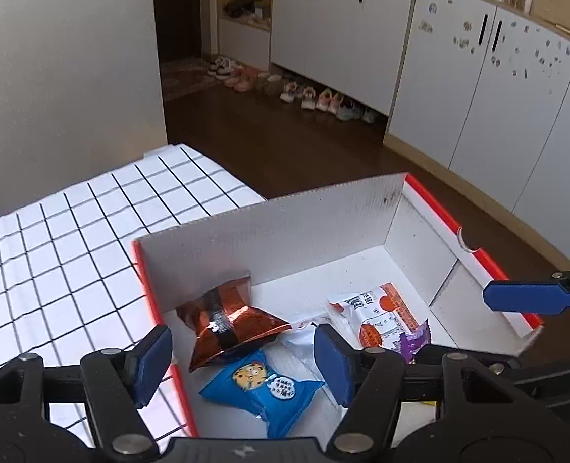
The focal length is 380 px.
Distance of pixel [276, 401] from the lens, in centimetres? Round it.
26
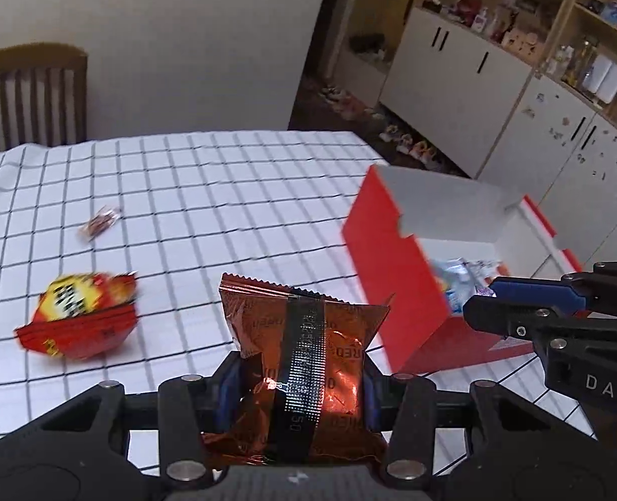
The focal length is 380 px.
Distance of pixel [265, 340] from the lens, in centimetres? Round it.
13
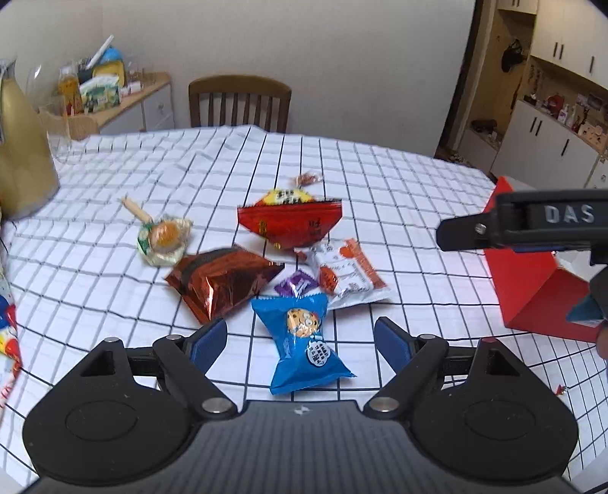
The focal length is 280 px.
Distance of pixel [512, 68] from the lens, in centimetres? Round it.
181
